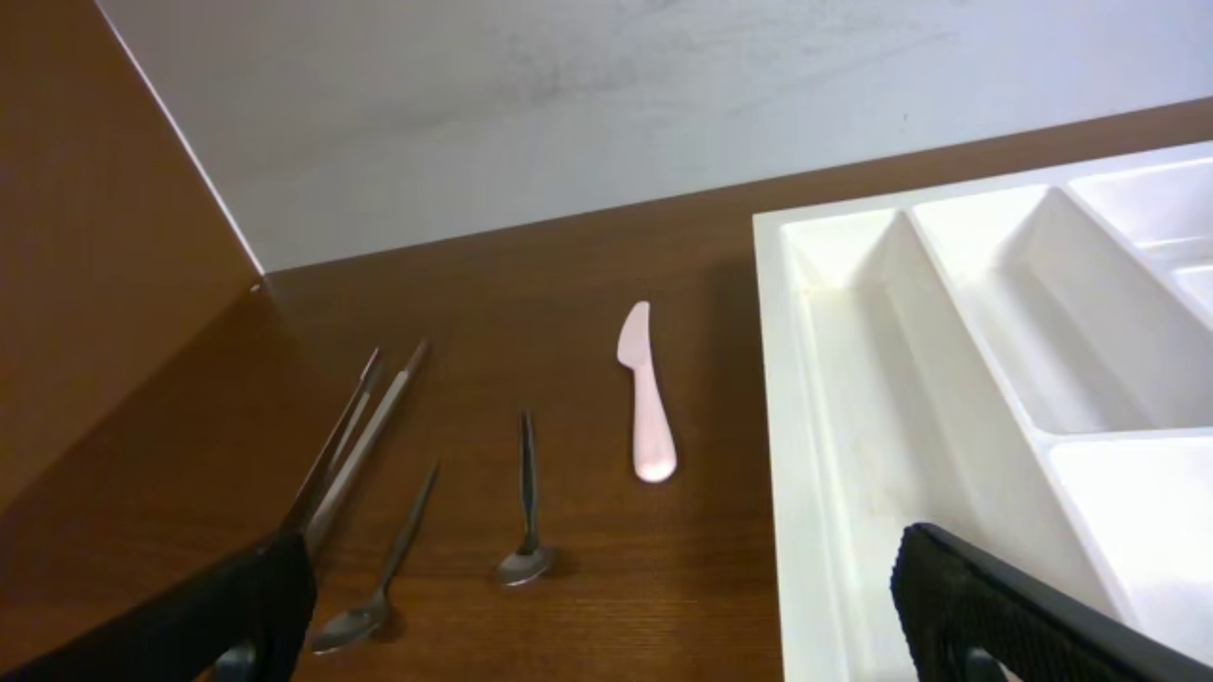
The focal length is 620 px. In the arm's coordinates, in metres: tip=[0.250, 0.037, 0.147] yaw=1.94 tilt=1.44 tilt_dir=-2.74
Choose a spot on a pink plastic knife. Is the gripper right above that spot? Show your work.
Pink plastic knife: at (649, 389)
Going straight down, the gripper lands: below the picture
Error right in the picture ~ -0.013 m
Error up in the picture ~ 0.225 m
Picture right, in the arm's axes = (cos(yaw), sin(yaw)) = (cos(1.94), sin(1.94)) = (-0.361, 0.933)
Picture up, in the arm's axes = (-sin(yaw), cos(yaw)) = (-0.933, -0.361)
Move = error right * picture right + error up * picture up = -0.013 * (-0.361, 0.933) + 0.225 * (-0.933, -0.361) = (-0.205, -0.093) m
Goal = tip + move = (0.250, 0.037) + (-0.205, -0.093) = (0.045, -0.056) m
Distance to move = sqrt((-0.205)**2 + (-0.093)**2) = 0.225 m
Lined up (within 0.02 m)? 0.225 >= 0.02, so no
